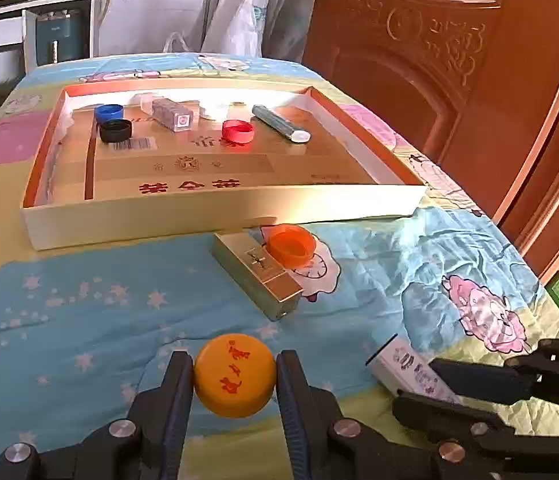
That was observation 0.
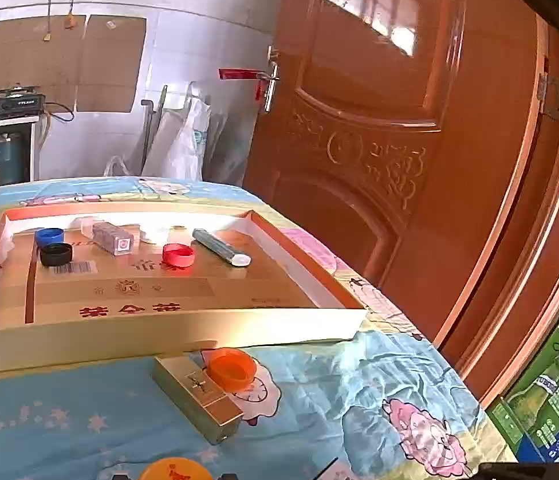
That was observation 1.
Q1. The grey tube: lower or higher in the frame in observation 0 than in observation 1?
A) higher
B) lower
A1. A

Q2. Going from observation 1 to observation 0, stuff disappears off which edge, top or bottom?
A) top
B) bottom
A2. A

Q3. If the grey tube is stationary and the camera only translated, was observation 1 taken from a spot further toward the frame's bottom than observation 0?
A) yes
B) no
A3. B

